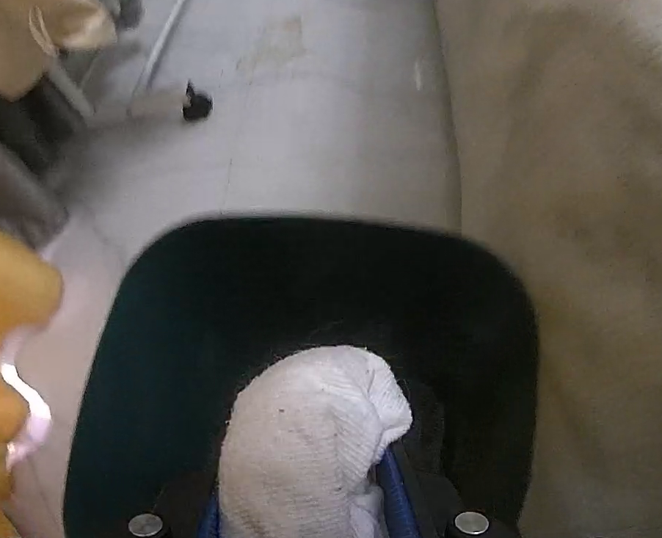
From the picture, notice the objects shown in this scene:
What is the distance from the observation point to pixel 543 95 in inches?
6.88

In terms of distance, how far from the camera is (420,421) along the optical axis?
1.349 ft

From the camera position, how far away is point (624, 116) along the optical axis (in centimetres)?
11.7

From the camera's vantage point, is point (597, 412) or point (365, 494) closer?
point (365, 494)

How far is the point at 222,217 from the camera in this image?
234 mm

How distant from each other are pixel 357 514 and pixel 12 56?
52.8 cm

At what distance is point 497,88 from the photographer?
0.819 feet

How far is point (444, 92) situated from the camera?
2.009ft

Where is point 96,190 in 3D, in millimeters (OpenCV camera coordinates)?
(-382, -138, 666)

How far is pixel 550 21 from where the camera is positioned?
16.4 cm

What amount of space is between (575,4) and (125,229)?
62.5 cm

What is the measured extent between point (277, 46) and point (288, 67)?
0.071 m

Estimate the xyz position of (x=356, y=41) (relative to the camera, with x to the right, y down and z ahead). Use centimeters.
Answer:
(4.6, -38.8, 69.8)

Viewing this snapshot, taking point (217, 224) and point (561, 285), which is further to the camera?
point (217, 224)

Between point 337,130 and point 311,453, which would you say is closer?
point 311,453

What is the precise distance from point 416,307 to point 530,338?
11.2 cm

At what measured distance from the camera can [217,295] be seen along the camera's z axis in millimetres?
296

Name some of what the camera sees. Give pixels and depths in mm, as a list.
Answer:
- dark teal trash bin [133,356]: 240 mm
